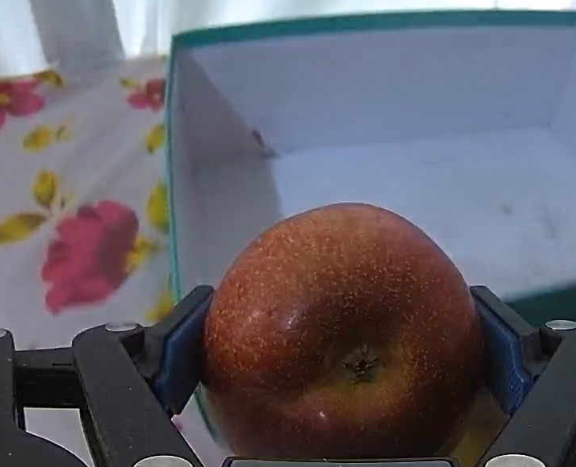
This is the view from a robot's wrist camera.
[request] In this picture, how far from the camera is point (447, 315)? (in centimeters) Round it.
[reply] 11 cm
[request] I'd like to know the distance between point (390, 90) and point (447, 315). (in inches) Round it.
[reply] 12 in
